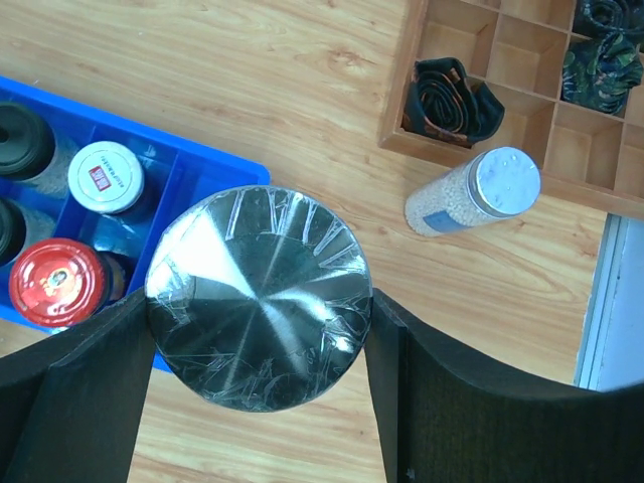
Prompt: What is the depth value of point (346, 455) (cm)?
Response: Depth: 46.5 centimetres.

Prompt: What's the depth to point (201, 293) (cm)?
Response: 12.3 centimetres, roughly.

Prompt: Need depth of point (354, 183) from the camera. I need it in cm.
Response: 49.8 centimetres from the camera.

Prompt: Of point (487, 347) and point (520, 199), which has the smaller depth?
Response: Closer: point (520, 199)

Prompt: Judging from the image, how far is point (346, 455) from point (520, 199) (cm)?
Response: They're about 31.0 centimetres apart.

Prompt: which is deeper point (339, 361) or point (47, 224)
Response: Point (47, 224) is farther.

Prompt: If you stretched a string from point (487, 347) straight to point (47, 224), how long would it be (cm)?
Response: Close to 48.1 centimetres.

